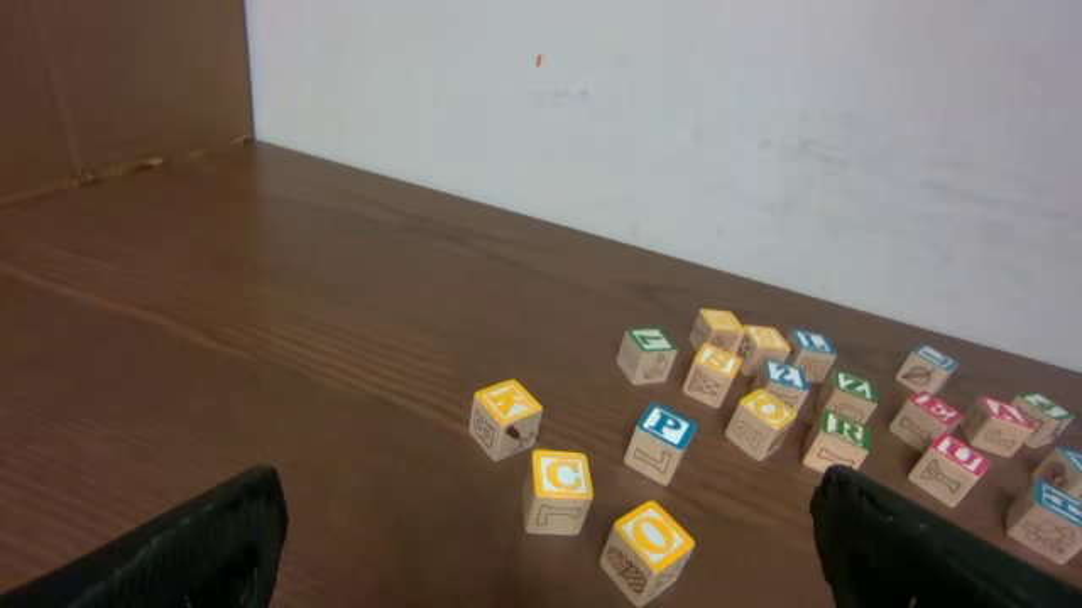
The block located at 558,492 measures 3.3 centimetres across.
